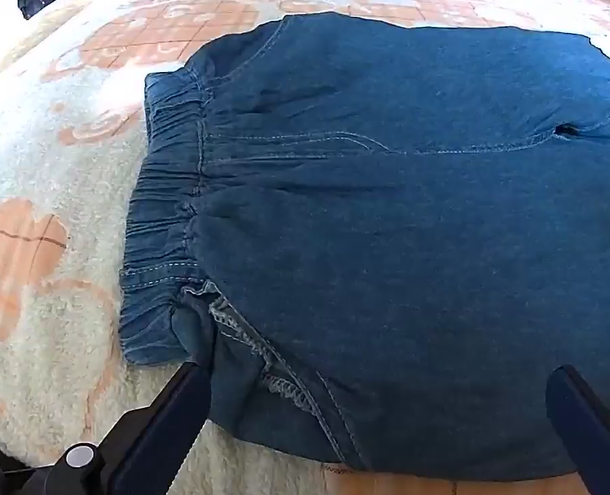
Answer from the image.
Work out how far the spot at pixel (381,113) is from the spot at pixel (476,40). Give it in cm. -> 17.1 centimetres
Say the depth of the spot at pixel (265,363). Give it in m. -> 0.143 metres
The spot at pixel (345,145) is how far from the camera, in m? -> 0.222 metres
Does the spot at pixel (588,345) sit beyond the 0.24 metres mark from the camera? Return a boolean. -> false
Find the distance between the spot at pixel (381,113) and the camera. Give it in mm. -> 239 millimetres
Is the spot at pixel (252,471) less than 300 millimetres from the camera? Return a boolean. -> true
